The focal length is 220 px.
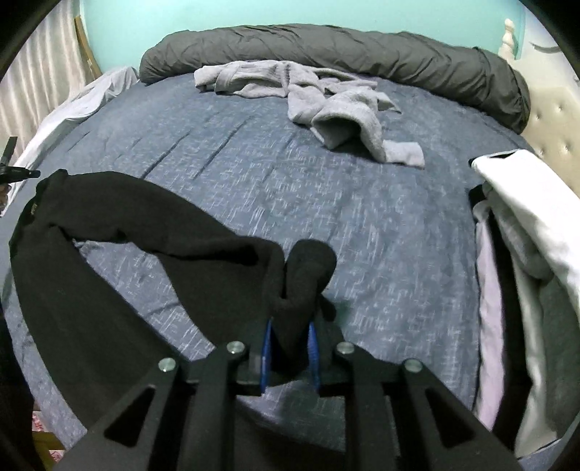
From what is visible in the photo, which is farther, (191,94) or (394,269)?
(191,94)

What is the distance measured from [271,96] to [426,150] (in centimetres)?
39.2

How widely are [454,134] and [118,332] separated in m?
0.716

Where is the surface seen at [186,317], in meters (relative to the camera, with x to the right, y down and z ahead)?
(-0.103, 0.069, 0.202)

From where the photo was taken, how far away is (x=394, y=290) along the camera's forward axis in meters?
0.203

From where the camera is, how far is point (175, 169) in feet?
1.040

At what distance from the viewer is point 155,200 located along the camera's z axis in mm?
242

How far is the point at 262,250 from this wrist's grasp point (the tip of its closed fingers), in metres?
0.075

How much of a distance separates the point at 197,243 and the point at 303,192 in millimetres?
144

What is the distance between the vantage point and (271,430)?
0.135 meters

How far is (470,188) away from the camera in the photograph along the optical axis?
276mm

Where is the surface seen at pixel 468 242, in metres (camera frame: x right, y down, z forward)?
(0.234, -0.009, 0.222)

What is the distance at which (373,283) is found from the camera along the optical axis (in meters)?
0.209

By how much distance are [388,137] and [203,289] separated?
1.298 feet

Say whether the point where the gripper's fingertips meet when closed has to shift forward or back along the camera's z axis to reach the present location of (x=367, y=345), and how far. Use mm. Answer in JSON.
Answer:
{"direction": "forward", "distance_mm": 45}

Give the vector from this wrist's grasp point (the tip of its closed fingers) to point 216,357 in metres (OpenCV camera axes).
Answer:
(-0.028, 0.004, -0.057)

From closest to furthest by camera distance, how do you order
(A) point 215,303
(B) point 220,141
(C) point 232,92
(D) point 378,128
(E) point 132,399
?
1. (E) point 132,399
2. (A) point 215,303
3. (D) point 378,128
4. (B) point 220,141
5. (C) point 232,92

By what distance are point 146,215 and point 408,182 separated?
36.2 centimetres

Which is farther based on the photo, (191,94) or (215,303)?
(191,94)

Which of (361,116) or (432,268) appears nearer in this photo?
(432,268)

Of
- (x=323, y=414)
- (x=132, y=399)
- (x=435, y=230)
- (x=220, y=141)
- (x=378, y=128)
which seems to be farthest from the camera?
(x=220, y=141)

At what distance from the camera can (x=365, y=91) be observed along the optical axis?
29.8cm

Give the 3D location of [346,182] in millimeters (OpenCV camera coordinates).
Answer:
(76, -90, 283)

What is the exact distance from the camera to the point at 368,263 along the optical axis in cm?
22.1

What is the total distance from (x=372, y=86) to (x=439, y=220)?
16.68 inches

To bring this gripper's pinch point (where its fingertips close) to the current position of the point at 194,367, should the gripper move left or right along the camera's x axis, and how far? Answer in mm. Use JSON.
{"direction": "left", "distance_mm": 36}

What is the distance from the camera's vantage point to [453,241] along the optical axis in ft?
0.737
